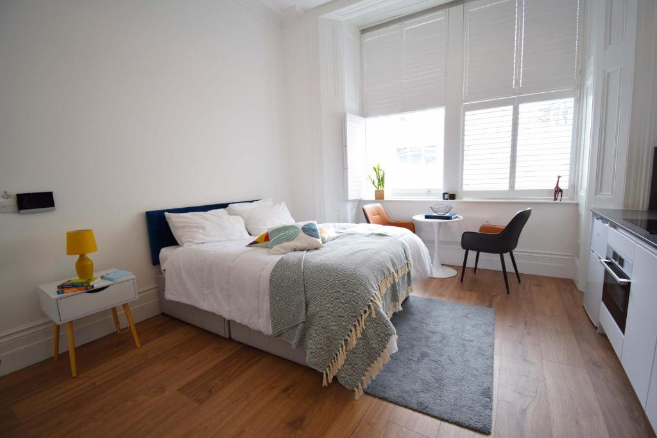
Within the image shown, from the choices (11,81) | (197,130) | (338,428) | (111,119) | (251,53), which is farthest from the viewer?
(251,53)

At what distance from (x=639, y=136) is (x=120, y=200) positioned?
4.52m

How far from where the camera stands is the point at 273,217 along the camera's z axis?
11.3 ft

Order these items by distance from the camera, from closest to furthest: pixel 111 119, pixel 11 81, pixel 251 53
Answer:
pixel 11 81 → pixel 111 119 → pixel 251 53

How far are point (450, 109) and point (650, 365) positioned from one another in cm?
350

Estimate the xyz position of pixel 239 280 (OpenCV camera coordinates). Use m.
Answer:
(-0.63, 0.44, 2.12)

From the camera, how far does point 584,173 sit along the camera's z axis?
314cm

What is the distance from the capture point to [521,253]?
3828mm

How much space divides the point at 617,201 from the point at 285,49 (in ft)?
14.2

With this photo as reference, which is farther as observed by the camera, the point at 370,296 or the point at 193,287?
the point at 193,287

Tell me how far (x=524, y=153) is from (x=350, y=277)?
3.29 m

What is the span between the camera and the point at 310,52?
4188mm

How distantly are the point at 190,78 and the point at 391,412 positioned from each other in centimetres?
349

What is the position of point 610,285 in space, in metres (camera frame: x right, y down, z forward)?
(1.93, 0.46, 2.05)

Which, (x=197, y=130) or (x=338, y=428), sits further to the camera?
(x=197, y=130)

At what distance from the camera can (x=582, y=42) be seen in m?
3.40

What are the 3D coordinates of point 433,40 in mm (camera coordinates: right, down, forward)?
(1456, -2484, 4160)

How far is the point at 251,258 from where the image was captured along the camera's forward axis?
7.19 ft

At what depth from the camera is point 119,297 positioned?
2232 millimetres

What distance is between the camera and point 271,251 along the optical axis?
230 centimetres

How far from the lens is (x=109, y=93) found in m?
2.55

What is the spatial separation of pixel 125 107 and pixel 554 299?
4.44 meters
